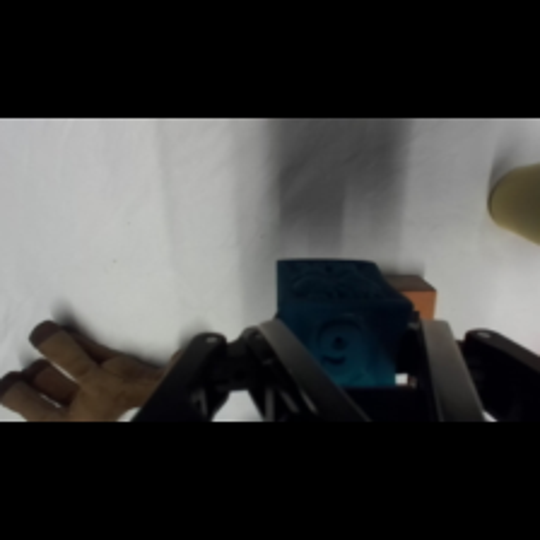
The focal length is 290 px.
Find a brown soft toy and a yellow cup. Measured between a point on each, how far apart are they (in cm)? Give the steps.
Brown soft toy: pixel (102, 384), depth: about 29.4 cm
Yellow cup: pixel (514, 203), depth: about 23.4 cm
Difference in the image plane: about 40.2 cm
Depth difference = 29.4 - 23.4 = 6.0 cm
Total distance = sqrt(difference in the image plane^2 + depth difference^2) = sqrt(40.2^2 + 6.0^2) = 40.6 cm
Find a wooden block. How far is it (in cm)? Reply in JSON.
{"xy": [420, 292], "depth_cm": 25.6}
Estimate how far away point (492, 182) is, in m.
0.263
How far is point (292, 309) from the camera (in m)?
0.121
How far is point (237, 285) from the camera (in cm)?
30.5
